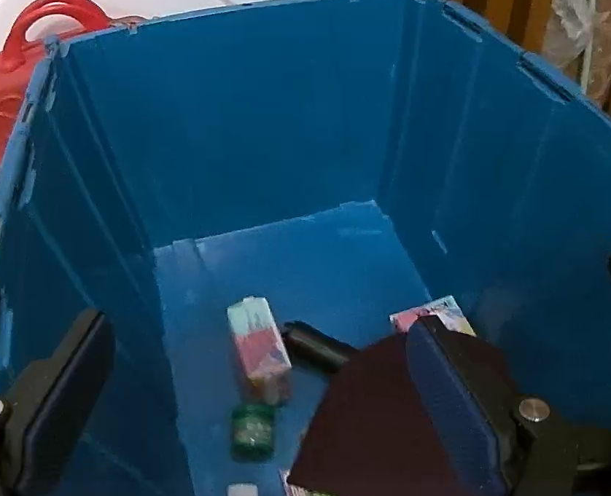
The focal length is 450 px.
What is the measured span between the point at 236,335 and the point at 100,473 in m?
0.219

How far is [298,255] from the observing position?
0.568 meters

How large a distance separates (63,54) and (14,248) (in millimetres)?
248

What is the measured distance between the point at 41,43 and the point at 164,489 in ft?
1.889

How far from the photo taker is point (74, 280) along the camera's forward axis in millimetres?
271

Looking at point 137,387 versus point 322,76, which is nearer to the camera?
point 137,387

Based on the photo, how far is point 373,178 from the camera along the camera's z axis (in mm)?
596

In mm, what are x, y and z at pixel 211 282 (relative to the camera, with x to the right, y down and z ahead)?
(-113, 43, 536)

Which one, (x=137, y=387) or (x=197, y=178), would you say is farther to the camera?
(x=197, y=178)

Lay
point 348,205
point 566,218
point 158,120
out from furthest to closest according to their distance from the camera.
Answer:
point 348,205
point 158,120
point 566,218

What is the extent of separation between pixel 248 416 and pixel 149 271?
21.6 cm

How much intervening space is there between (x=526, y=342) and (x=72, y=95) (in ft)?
1.570

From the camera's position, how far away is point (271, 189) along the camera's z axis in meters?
0.560

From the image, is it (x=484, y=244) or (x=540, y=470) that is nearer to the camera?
(x=540, y=470)

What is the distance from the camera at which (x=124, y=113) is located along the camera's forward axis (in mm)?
420

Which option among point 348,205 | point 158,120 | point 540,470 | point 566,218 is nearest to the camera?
point 540,470

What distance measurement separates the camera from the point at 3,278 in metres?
0.178

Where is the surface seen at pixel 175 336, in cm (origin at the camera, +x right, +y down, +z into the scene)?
(-14.5, 10.3, 48.8)

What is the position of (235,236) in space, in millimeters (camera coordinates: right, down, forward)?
(-92, -15, 583)

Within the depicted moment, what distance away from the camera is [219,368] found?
46.7 cm

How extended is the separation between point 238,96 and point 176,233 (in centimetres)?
20.0

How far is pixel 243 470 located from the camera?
396 millimetres

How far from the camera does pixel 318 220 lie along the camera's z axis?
0.608 metres
